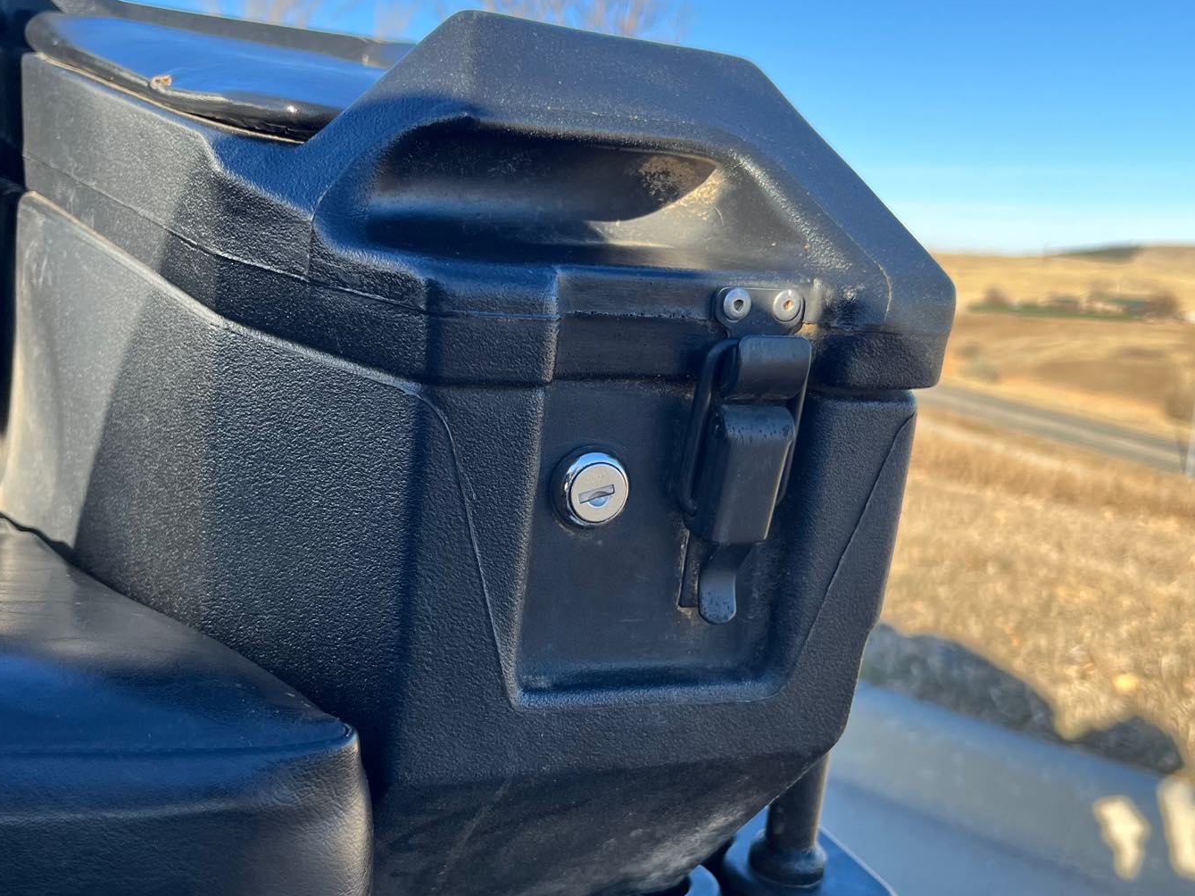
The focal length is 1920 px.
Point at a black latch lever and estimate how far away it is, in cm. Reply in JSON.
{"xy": [738, 454], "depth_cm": 60.7}
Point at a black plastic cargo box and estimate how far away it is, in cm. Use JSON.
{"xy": [483, 418], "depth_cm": 58.1}
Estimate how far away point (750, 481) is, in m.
0.611
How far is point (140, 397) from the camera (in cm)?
65.5
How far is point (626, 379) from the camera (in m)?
0.611
